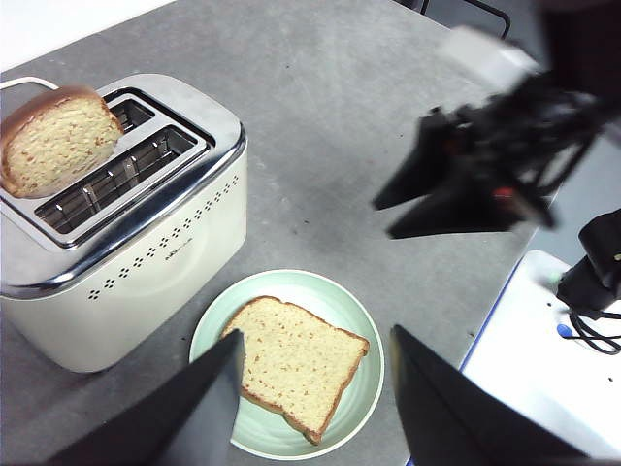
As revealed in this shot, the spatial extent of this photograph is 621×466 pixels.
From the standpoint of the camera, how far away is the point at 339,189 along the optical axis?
0.644 m

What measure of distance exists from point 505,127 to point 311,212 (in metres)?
0.338

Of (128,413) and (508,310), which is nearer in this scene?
(128,413)

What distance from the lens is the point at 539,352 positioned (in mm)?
527

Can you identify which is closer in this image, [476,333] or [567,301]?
[476,333]

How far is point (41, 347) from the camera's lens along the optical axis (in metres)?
0.400

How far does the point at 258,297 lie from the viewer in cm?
50.7

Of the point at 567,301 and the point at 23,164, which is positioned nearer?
the point at 23,164

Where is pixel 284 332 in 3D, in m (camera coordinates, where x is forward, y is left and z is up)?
(0.489, 0.037, -0.110)

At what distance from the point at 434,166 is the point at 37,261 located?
0.990ft

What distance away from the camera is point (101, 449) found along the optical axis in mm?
70

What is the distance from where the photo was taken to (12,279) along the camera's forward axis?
0.988 feet

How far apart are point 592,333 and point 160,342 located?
51.1 centimetres

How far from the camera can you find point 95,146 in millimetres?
392

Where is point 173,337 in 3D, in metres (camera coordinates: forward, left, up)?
(0.481, 0.158, -0.113)

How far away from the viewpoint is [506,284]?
58.4 centimetres

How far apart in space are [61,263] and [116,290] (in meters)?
0.055

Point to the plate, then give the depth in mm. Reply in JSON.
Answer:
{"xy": [320, 287], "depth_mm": 536}
